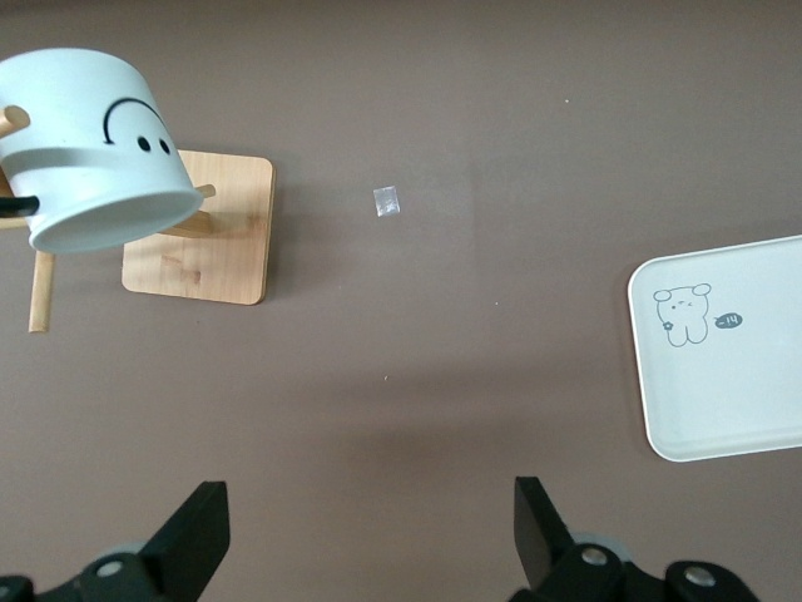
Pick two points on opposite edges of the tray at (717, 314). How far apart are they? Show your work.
Physical size ≈ 22.1 cm
Edges: (712, 249), (739, 453)
Apparent size = √((739 − 712)² + (453 − 249)²) = 206 px
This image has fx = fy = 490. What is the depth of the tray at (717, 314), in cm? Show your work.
Distance from the camera = focal length × physical size ÷ apparent size = 490 × 22.1 ÷ 206 = 52.6 cm
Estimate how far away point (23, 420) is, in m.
0.567
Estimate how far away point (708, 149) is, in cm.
50.5
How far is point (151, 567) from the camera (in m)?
0.111
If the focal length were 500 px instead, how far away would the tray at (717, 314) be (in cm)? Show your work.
Distance from the camera = focal length × physical size ÷ apparent size = 500 × 22.1 ÷ 206 = 53.6 cm
